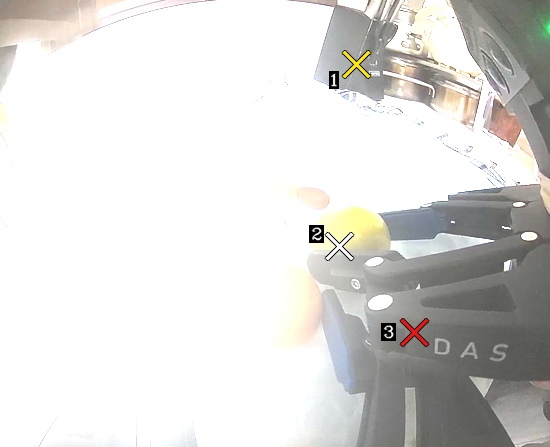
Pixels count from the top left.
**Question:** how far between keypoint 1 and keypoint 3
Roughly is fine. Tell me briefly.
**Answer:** As the crow flies, keypoint 1 to keypoint 3 is 523 mm.

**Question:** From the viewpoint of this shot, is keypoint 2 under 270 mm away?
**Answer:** Yes.

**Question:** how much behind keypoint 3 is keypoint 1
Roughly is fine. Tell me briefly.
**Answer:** With keypoint 3 set to zero depth, keypoint 1 sits at 352 mm.

